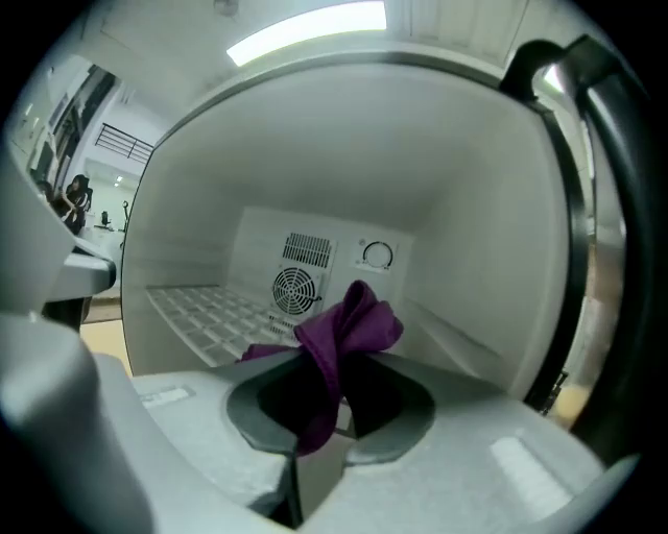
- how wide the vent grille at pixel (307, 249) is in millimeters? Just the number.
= 48
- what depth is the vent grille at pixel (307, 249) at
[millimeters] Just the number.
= 265
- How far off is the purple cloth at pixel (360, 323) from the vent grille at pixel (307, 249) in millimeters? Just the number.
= 192
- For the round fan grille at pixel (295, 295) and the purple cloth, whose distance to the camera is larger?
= round fan grille
